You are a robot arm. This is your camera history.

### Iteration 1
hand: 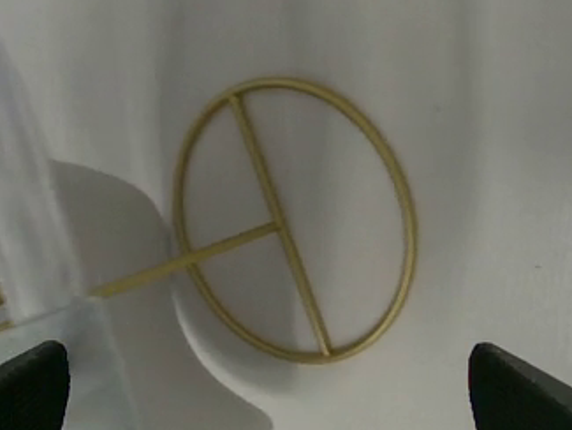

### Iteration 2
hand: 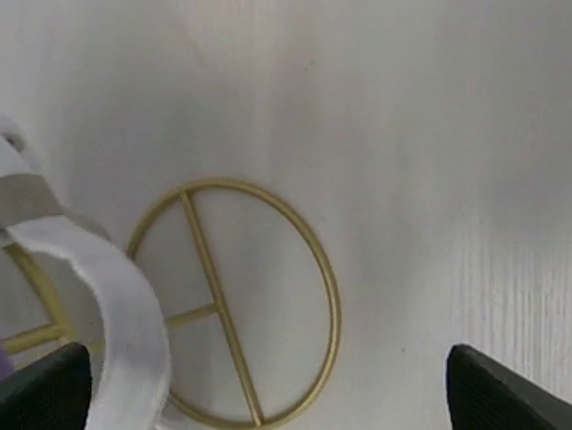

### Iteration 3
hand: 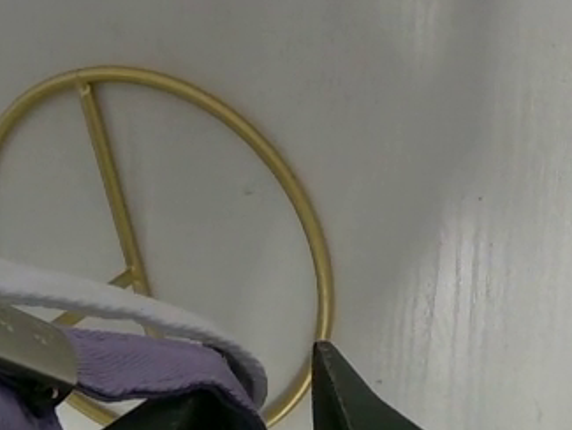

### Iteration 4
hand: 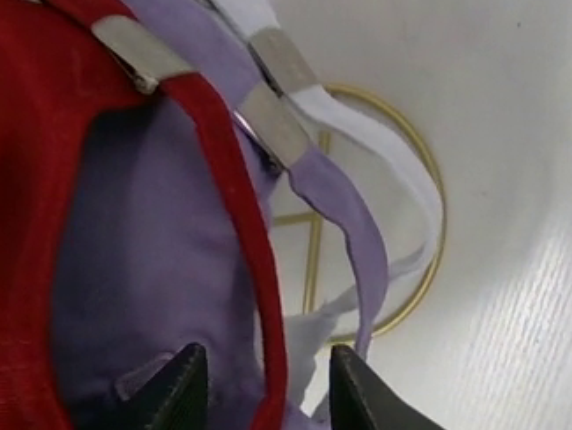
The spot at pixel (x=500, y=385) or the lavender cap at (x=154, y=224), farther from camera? The spot at pixel (x=500, y=385).
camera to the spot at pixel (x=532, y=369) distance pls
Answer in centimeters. ~33.1cm.
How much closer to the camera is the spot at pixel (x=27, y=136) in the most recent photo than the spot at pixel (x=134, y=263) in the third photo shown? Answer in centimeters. 10.2cm.
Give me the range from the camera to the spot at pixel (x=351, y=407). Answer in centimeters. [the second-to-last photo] ~10.2cm.
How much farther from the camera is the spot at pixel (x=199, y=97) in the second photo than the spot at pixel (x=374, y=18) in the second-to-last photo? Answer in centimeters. 19.4cm.
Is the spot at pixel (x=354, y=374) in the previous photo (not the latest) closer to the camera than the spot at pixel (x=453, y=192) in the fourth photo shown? Yes.
